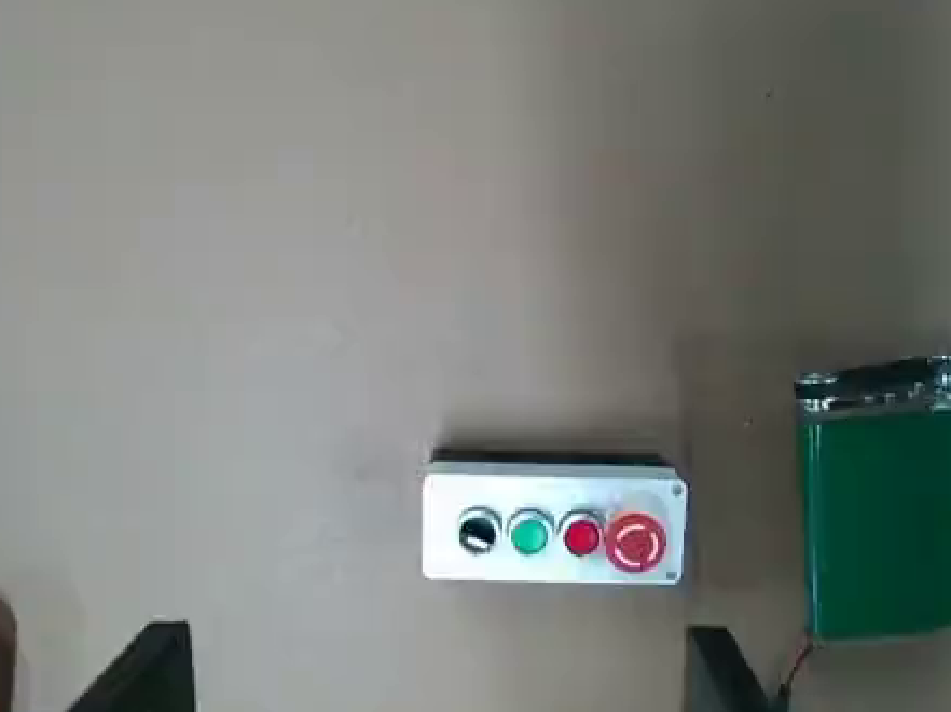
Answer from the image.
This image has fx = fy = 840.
Give the horizontal offset in the image from the fingertips to the control box @ (553, 523).
(A) left: 4.3 centimetres (B) right: 4.3 centimetres
=> B
Moving forward 80 centimetres along where it's aimed, does the hand stay short of the control box @ (553, 523)?
(A) Yes (B) No
=> B
